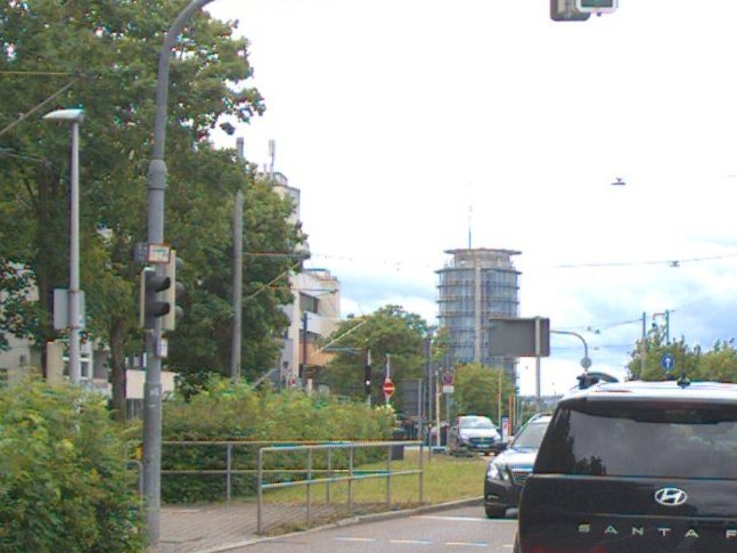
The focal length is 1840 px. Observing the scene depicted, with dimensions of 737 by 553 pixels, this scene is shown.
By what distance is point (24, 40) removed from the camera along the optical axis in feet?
114

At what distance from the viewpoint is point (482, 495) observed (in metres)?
31.0

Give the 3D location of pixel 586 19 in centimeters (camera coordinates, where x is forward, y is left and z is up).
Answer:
(1966, -231, 260)

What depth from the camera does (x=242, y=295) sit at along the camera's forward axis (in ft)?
220

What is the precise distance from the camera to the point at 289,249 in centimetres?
7190

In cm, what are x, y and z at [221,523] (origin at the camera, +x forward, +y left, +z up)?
(2444, 191, -309)

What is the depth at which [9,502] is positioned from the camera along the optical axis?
1572cm

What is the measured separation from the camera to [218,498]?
95.7ft

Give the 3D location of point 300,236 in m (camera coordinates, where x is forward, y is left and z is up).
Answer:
(78.01, 2.80, 1.55)

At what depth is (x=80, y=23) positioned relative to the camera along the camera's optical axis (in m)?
41.4

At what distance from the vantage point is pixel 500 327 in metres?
44.8

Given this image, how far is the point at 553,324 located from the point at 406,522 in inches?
782

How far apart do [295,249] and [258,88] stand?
2338 centimetres

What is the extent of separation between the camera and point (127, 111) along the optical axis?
39503mm
